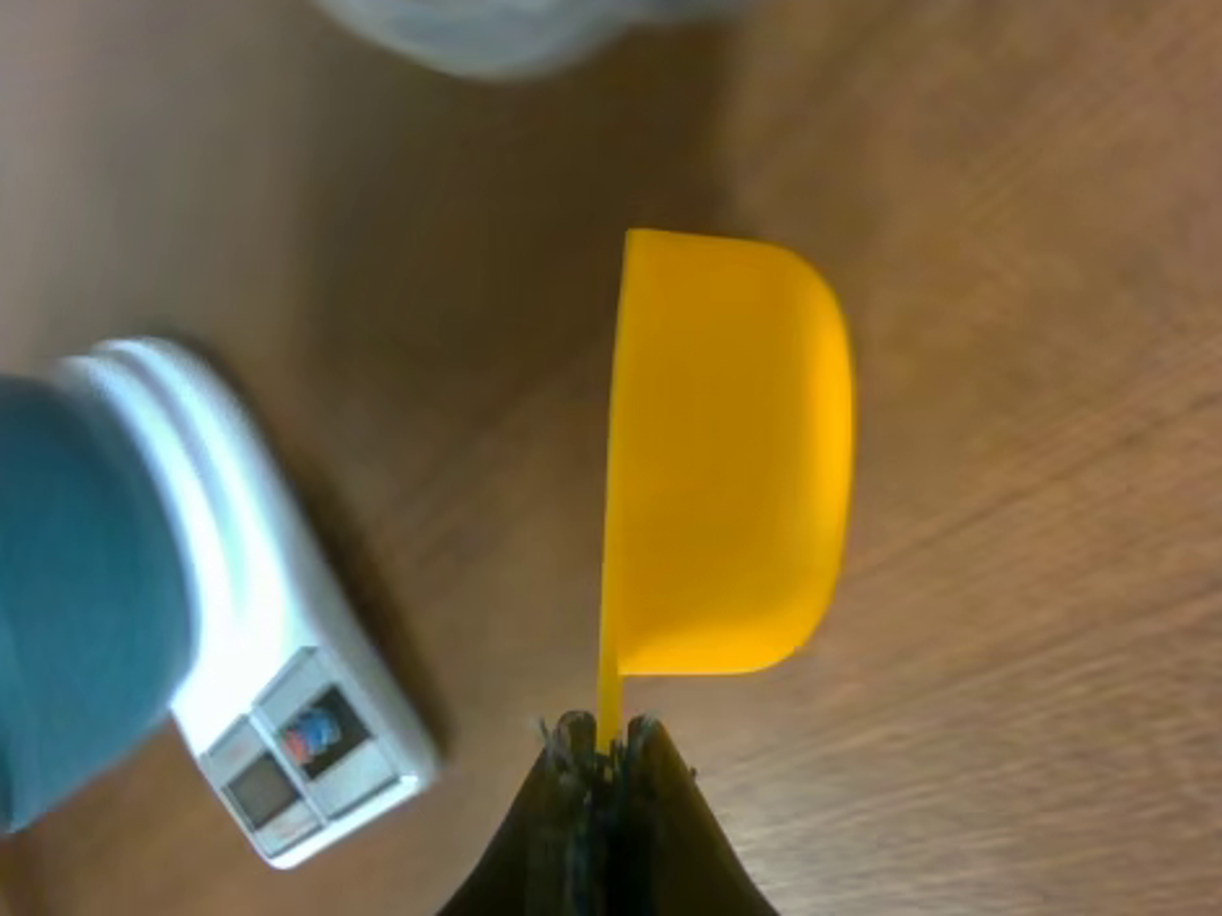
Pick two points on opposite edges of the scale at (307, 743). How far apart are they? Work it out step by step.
Real size ≈ 20.4 cm
Edge pixels: (90, 357), (357, 826)
Size in the image = sqrt((357 - 90)^2 + (826 - 357)^2) = 540 px
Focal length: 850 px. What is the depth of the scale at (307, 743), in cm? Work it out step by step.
Depth = focal length * real size / size in the image = 850 * 20.4 / 540 = 32.1 cm
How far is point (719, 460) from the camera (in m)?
0.085
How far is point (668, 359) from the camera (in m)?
0.087
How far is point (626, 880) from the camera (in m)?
0.073
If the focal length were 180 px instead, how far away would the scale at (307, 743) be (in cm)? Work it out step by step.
Depth = focal length * real size / size in the image = 180 * 20.4 / 540 = 6.8 cm
